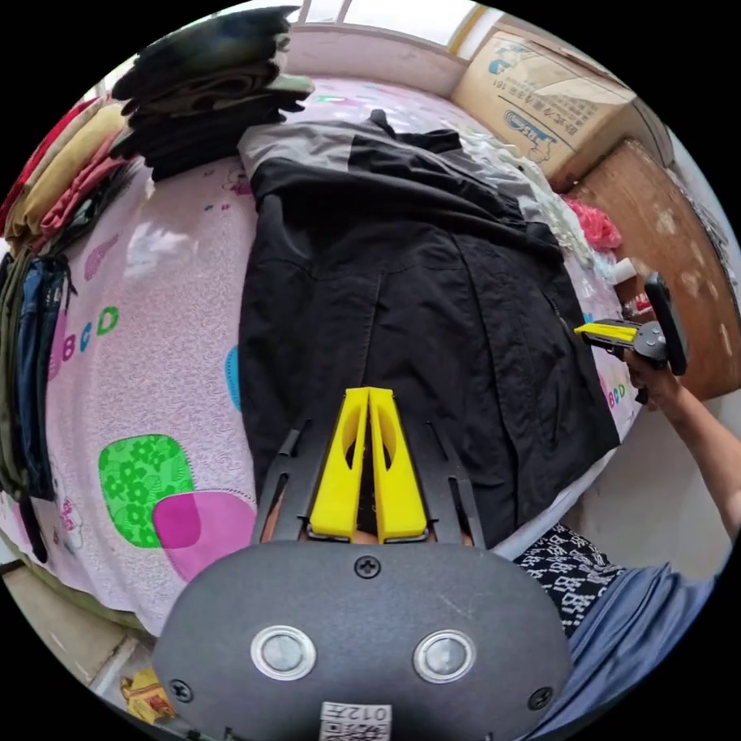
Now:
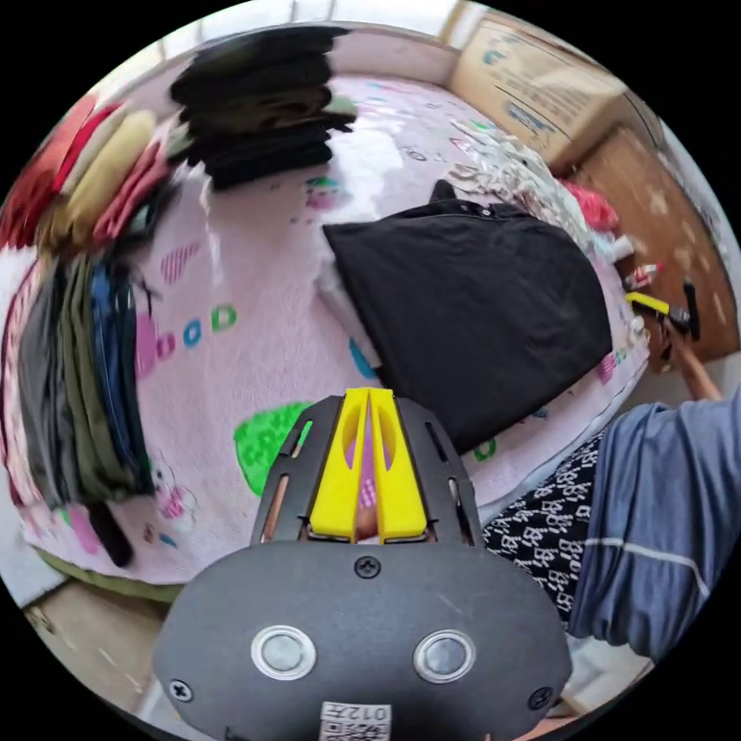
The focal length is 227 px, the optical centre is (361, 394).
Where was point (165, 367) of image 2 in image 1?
[65, 370]
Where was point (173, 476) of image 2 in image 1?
[64, 487]
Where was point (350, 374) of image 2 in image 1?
[221, 401]
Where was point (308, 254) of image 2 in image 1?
[210, 245]
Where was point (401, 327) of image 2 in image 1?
[285, 342]
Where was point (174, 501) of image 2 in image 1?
[66, 513]
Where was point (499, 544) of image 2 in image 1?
hidden
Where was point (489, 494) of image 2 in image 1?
hidden
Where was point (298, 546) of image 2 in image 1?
on the gripper
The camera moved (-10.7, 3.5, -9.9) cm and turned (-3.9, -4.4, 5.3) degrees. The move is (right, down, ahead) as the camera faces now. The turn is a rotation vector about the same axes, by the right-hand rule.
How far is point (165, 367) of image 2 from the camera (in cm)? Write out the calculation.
In image 1: (65, 370)
Lens distortion: too large to triangulate
Depth by eye ~ 26.2 cm
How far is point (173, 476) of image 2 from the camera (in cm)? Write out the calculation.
In image 1: (64, 487)
Lens distortion: too large to triangulate
Depth by eye ~ 24.8 cm
